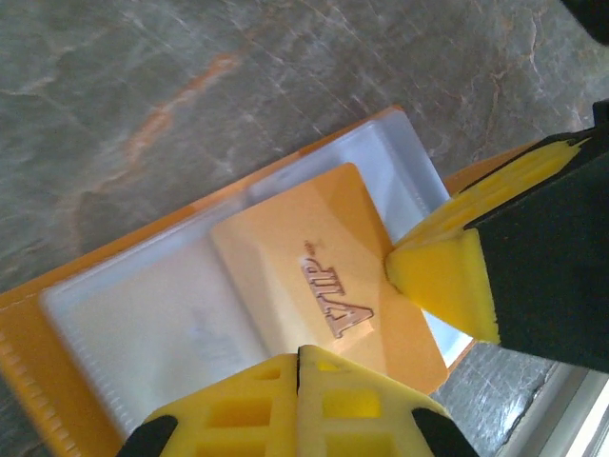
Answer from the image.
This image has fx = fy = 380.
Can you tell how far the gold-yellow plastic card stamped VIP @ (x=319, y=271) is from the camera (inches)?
4.7 inches
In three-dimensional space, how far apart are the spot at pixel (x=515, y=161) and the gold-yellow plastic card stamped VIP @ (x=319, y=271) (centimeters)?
7.7 centimeters
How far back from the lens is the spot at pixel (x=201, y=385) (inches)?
4.0 inches
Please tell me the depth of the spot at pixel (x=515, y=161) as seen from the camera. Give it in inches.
5.0 inches
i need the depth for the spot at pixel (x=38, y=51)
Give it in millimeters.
105 millimeters
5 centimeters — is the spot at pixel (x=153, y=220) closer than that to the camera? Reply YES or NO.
NO
